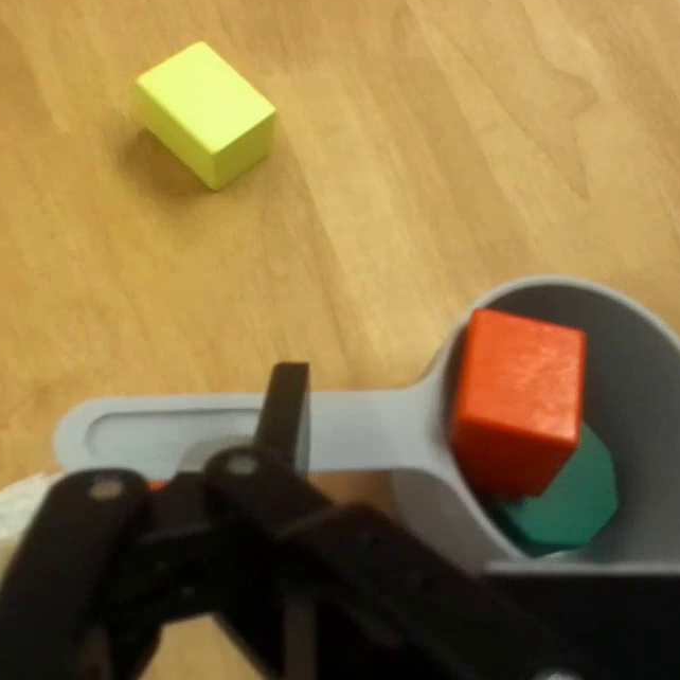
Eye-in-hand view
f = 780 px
To get the green block at (551, 522) over to the yellow block at (208, 114), would it have to go right or left in the image?
Left

Horizontally, relative to the green block at (551, 522), is the handle at (150, 434) left or right in the picture?
Left

The yellow block at (208, 114) remains still. In the picture, must the handle at (150, 434) travel down or up to get to it?
Up

Is the width of the yellow block at (208, 114) too great for fingers that open to 3 cm? (Y/N)
Y

In this photo, which way must the green block at (551, 522) travel vertically to reach the yellow block at (208, 114): up or down?
Up

